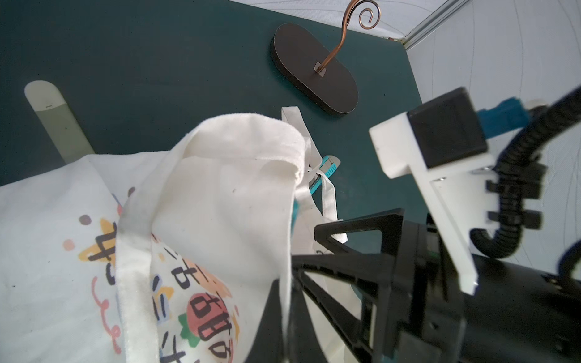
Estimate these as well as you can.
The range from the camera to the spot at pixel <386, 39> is 60.2 cm.
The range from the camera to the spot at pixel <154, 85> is 28.0 cm.
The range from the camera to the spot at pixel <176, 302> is 19.6 cm.
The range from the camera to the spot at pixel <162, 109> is 28.0 cm.
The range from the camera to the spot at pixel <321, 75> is 41.3 cm.
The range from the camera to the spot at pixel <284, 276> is 8.6 cm.
